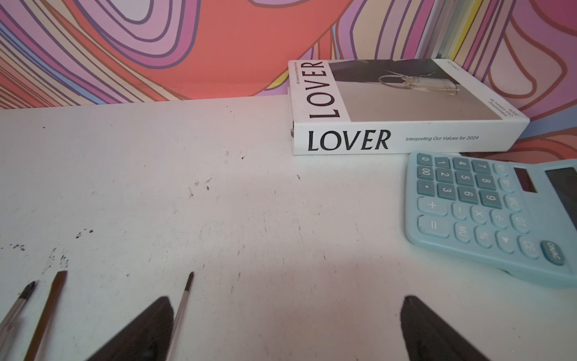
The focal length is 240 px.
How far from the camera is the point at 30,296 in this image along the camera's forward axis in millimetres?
174

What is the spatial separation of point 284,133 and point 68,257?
23.8 cm

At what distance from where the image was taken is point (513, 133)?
269 mm

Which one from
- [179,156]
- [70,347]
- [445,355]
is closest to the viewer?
[445,355]

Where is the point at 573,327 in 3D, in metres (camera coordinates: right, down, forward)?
(0.199, 0.095, 0.165)

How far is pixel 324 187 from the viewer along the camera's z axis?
0.25m

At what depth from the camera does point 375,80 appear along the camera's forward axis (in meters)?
0.32

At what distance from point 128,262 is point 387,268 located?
0.21 meters

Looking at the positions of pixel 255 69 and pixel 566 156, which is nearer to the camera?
pixel 566 156

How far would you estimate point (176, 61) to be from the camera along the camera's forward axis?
368 mm

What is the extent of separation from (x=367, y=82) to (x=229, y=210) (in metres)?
0.24

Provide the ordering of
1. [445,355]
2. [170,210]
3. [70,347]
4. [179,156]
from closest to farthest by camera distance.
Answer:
[445,355] < [70,347] < [170,210] < [179,156]

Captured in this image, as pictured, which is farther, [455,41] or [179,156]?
[455,41]

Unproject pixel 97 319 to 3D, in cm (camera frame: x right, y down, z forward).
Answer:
(-12.9, 8.7, 16.5)

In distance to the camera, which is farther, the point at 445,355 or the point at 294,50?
the point at 294,50

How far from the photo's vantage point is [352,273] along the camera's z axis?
7.42 inches

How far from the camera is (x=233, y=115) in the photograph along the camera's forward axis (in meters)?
0.34

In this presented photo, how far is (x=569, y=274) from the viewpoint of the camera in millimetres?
166

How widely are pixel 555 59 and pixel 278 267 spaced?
35.0 cm

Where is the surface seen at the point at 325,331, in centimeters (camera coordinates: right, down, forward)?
(2.5, 9.4, 16.2)

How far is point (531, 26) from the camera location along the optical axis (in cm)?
26.5

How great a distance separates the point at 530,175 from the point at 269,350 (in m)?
0.28

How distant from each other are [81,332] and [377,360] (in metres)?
0.19
